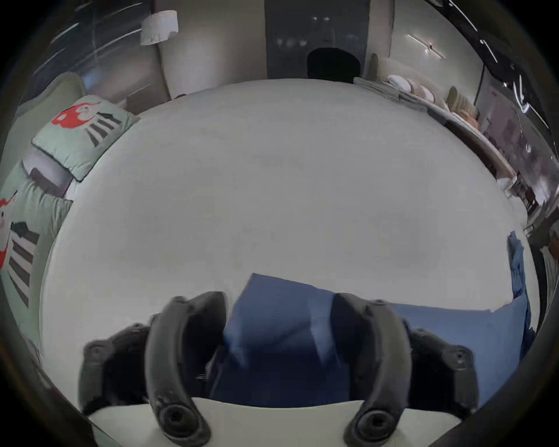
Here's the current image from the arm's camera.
The estimated depth of the spot at pixel x=306, y=190 from the camera is 161 millimetres.
Of the spot at pixel x=334, y=146 and the spot at pixel x=386, y=94, the one nearer the lens is the spot at pixel x=334, y=146.
Given the spot at pixel x=290, y=234 and the spot at pixel x=318, y=186, the farther one from the lens is the spot at pixel x=318, y=186.
The distance between the lens and the spot at pixel x=150, y=245 is 129 millimetres.
The camera sees the spot at pixel x=324, y=85 at a depth of 517 millimetres.
